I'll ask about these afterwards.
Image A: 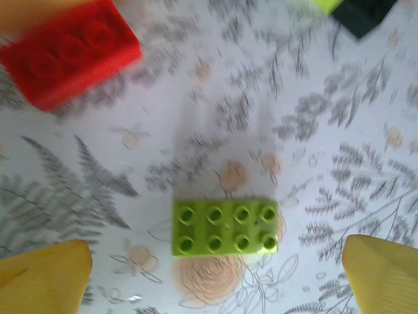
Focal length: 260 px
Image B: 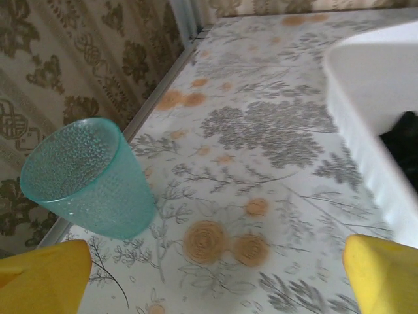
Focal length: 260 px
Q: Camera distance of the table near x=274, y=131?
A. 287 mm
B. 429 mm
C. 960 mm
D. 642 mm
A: A. 287 mm
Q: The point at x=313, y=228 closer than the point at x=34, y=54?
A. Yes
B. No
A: A. Yes
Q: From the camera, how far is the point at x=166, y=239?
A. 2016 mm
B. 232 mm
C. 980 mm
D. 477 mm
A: B. 232 mm
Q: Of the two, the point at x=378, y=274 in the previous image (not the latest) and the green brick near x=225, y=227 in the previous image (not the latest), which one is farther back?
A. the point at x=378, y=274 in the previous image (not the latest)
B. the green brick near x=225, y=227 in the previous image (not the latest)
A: B. the green brick near x=225, y=227 in the previous image (not the latest)
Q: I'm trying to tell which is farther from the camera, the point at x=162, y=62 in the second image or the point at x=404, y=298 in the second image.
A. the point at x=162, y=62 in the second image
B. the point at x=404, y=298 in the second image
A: A. the point at x=162, y=62 in the second image
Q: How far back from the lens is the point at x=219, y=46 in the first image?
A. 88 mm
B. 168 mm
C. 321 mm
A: B. 168 mm
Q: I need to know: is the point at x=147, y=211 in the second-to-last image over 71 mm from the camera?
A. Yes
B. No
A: A. Yes
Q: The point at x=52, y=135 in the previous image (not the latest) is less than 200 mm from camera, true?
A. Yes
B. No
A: A. Yes
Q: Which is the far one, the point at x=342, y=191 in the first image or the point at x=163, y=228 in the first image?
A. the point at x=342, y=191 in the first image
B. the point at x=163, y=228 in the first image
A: A. the point at x=342, y=191 in the first image
